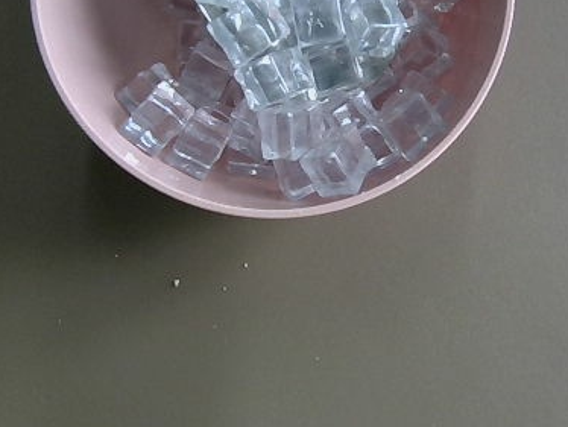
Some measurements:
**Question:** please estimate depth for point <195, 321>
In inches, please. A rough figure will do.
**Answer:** 15

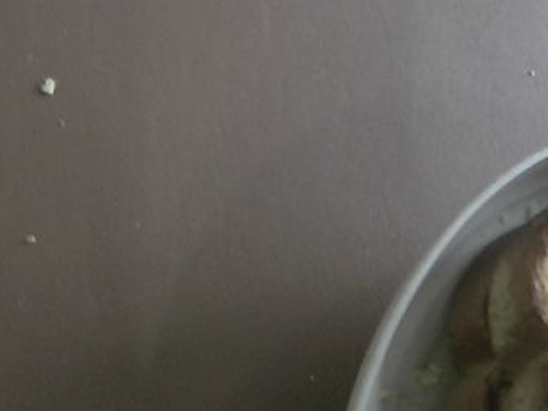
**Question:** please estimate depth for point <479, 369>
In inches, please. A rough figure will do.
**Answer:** 7

